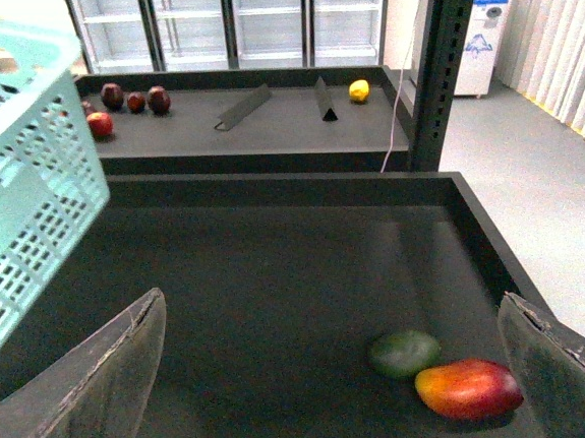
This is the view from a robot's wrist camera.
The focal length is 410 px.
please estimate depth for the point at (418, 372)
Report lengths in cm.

50.3cm.

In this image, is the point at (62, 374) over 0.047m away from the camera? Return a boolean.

True

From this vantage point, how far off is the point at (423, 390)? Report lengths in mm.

478mm.

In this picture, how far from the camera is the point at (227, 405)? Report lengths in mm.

502mm.

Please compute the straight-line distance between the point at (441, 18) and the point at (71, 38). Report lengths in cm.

58.8cm.

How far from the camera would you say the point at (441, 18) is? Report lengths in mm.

689mm.

